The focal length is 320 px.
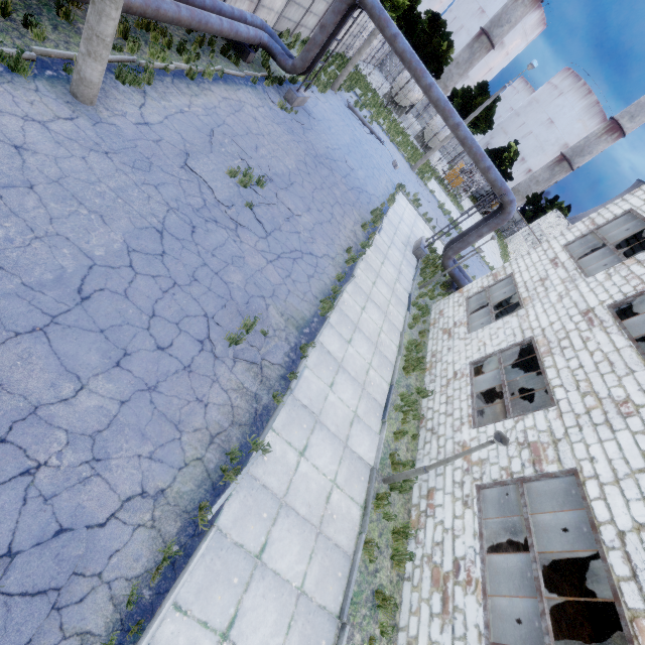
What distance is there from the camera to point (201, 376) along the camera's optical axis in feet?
20.3

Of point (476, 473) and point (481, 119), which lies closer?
point (476, 473)

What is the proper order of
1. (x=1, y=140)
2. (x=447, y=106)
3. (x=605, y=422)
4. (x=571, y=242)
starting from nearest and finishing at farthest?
1. (x=1, y=140)
2. (x=605, y=422)
3. (x=571, y=242)
4. (x=447, y=106)

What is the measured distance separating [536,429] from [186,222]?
9641 mm

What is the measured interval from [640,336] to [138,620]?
1905 cm

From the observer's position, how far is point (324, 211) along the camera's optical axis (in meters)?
13.2

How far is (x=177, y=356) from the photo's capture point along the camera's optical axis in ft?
19.9

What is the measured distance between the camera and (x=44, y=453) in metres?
4.22

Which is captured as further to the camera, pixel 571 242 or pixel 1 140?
pixel 571 242

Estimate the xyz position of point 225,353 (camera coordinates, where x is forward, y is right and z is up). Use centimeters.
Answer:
(679, -205, -65)

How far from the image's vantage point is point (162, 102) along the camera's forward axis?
368 inches

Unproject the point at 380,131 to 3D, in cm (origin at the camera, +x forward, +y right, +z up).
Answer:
(2795, 502, 1655)

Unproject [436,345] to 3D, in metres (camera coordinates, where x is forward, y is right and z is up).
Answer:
(13.36, 4.74, -0.94)

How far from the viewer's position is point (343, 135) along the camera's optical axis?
65.3 ft

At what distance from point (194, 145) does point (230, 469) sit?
883cm

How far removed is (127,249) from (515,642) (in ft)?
42.6

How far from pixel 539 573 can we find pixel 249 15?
837 inches

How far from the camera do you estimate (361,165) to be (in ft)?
64.0

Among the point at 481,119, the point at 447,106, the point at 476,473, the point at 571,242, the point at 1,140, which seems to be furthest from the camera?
the point at 481,119

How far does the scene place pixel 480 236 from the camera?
54.6 ft

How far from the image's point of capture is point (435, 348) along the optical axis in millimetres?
13242

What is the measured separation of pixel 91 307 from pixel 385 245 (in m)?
13.2

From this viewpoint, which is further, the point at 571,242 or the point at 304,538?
the point at 571,242
